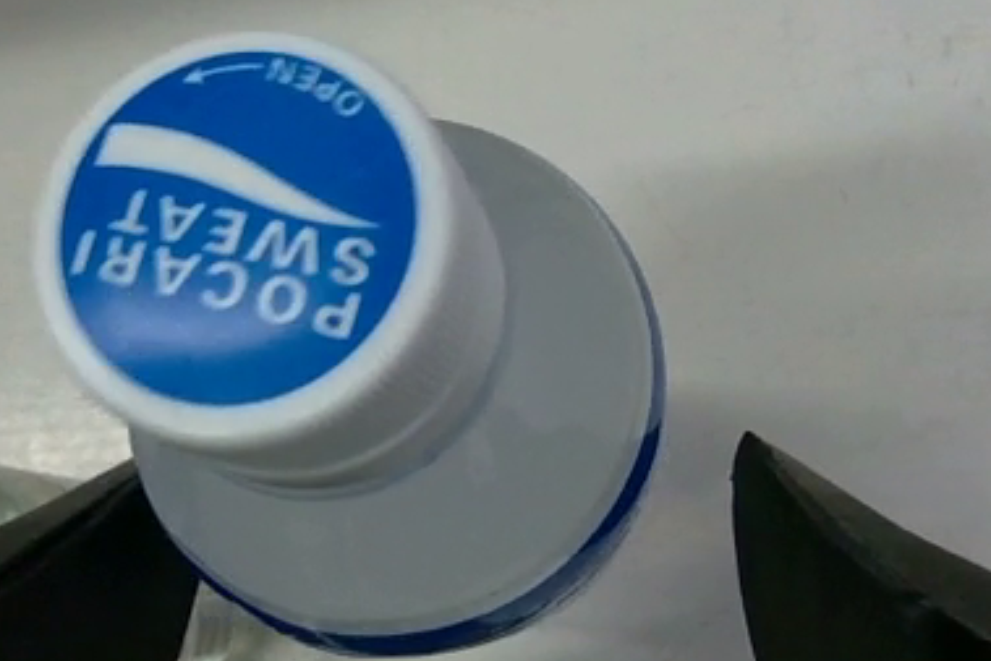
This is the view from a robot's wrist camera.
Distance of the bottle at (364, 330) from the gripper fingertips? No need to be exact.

About 8 cm straight-line.

